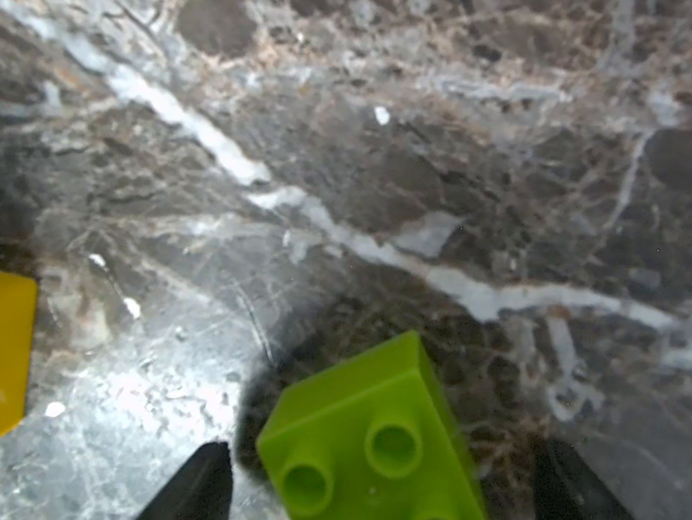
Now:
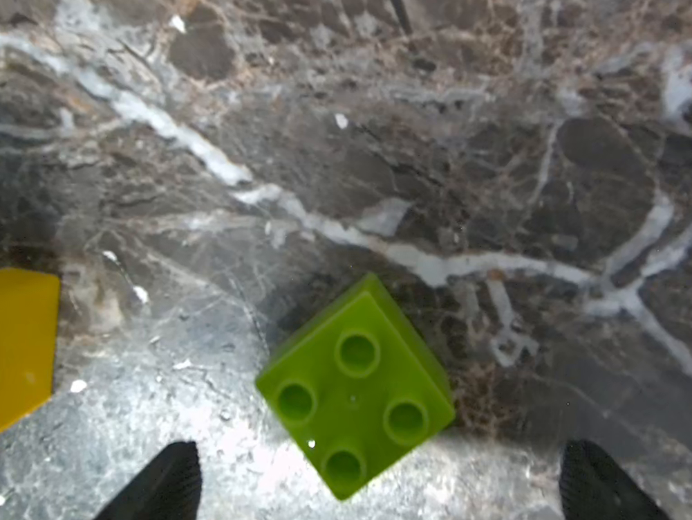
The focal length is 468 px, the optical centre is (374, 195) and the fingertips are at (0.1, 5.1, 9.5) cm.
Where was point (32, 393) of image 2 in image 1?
[2, 416]
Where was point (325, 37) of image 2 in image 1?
[368, 11]
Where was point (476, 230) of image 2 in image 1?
[538, 257]
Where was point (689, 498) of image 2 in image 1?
out of view
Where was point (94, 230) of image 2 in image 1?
[79, 228]
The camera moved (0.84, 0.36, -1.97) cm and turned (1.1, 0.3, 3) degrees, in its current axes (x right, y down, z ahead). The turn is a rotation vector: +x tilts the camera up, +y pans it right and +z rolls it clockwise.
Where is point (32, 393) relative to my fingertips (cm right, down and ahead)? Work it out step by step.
Same point in image 1: (2, 416)
Lens distortion: small
Corrected for the turn = (2, 416) rotated by (-1.1, -0.3, -3) degrees = (7, 448)
Parallax in y = 448 − 393 = 55 px
Pixels from centre = 448 − 195 = 253 px
Depth = (focal length × move down − pixels from centre × move ahead) / parallax = (468 × 0.36 − 253 × (-1.97)) / 55 = (168.48 − (-498.41)) / 55 = 666.89 / 55 = 12.1 cm
Right of the camera ≈ -8.9 cm
Down from the camera ≈ 4.8 cm
Offset = (right, down, depth) − fingertips = (-8.9, 4.8, 12.1) − (0.1, 5.1, 9.5) = (-9.0, -0.3, 2.6) cm
Would closing now pinch that exact spot? no
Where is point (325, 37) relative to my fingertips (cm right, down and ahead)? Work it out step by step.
Same point in image 1: (368, 11)
Lens distortion: small
Corrected for the turn = (368, 11) rotated by (-1.1, -0.3, -3) degrees = (356, 22)
Parallax in x = 356 − 325 = 31 px
Pixels from centre = 356 − 374 = -18 px
Depth = (focal length × move right − pixels from centre × move ahead) / parallax = (468 × 0.84 − (-18) × (-1.97)) / 31 = (393.12 − 35.46) / 31 = 357.66 / 31 = 11.5 cm
Right of the camera ≈ -1.2 cm
Down from the camera ≈ -3.6 cm
Offset = (right, down, depth) − fingertips = (-1.2, -3.6, 11.5) − (0.1, 5.1, 9.5) = (-1.3, -8.7, 2.0) cm
Would closing now pinch that exact spot? no
